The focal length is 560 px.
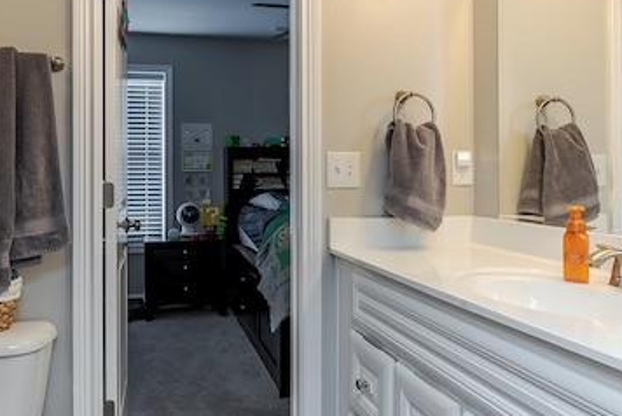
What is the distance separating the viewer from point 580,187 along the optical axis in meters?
1.67

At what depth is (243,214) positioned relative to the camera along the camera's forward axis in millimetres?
4304

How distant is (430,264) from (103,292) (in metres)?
0.98

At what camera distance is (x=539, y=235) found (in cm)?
174

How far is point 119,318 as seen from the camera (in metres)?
1.92

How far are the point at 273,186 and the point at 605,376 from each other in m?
3.83

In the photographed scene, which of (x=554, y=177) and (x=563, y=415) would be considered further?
(x=554, y=177)

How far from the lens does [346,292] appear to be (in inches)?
70.8

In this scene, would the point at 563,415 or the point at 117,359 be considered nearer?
the point at 563,415

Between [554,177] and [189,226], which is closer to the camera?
[554,177]

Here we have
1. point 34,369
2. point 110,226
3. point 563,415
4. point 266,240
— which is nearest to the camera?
point 563,415

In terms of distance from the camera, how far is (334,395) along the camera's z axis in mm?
1889

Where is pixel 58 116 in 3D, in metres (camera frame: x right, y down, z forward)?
(-0.74, -0.27, 1.58)

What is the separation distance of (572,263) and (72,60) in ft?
4.73

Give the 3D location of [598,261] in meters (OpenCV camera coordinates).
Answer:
(0.64, 0.12, 1.35)

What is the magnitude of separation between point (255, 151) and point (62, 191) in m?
3.14

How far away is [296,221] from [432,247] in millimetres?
466

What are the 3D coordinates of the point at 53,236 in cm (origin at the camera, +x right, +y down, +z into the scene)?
(-71, 8, 148)

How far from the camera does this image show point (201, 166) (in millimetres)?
4875

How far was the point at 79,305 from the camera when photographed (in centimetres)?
161

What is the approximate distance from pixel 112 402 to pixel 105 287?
0.39 m

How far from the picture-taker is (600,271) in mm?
1511

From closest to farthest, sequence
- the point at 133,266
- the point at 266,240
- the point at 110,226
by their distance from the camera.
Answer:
the point at 110,226 → the point at 266,240 → the point at 133,266
